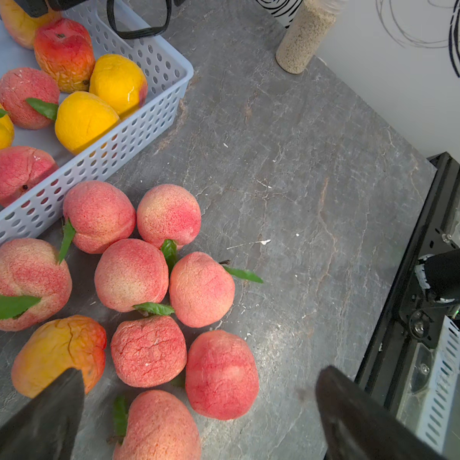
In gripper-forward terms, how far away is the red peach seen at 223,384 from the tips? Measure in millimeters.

around 80 millimeters

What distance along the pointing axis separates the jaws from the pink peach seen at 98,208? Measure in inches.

around 6.4 inches

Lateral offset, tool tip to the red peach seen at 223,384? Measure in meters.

right by 0.021 meters

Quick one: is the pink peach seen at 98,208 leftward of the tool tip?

yes

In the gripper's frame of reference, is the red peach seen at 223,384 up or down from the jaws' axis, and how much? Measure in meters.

down by 0.121 meters

